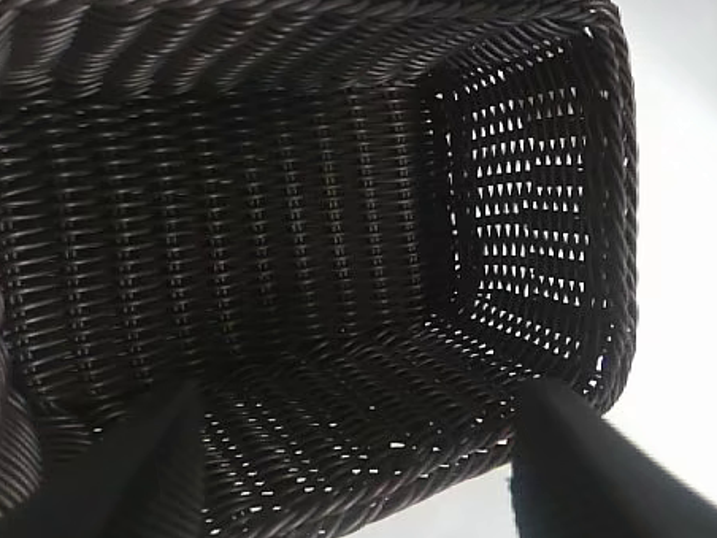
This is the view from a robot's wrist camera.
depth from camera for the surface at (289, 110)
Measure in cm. 36.6
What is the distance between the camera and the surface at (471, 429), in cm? 33.5
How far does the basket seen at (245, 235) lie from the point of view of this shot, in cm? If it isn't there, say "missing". 35.8
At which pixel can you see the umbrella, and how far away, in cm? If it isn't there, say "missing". missing
